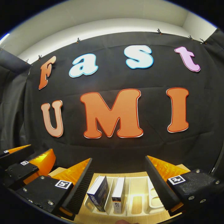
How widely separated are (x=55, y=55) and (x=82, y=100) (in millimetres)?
594

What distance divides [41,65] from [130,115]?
95.9 cm

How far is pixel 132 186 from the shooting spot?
13.65 inches

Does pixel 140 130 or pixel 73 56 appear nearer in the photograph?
pixel 140 130

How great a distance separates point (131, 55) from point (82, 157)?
0.87 m

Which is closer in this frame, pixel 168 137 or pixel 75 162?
pixel 168 137

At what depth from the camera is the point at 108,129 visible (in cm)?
56.5

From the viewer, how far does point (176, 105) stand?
48.5 cm

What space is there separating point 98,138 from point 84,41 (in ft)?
2.87

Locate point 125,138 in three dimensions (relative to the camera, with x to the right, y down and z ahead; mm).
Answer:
(77, 174, 559)

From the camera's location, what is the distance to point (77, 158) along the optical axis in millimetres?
645

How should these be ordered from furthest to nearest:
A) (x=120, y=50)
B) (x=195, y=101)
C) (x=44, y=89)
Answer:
1. (x=44, y=89)
2. (x=120, y=50)
3. (x=195, y=101)

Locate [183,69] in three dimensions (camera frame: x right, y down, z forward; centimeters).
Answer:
(45.7, -31.8, 46.5)

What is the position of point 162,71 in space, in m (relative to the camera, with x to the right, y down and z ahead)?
(0.299, -0.276, 0.494)

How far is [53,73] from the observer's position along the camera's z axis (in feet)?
2.10

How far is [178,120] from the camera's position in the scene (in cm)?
49.1

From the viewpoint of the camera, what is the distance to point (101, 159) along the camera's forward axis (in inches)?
24.35

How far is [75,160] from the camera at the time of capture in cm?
65.1

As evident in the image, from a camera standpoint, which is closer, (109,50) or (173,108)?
(173,108)

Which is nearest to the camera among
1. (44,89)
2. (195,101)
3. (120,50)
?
(195,101)

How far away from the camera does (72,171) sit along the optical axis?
3.81 inches

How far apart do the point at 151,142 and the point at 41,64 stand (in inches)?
47.25

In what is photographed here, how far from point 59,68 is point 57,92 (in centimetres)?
23.2
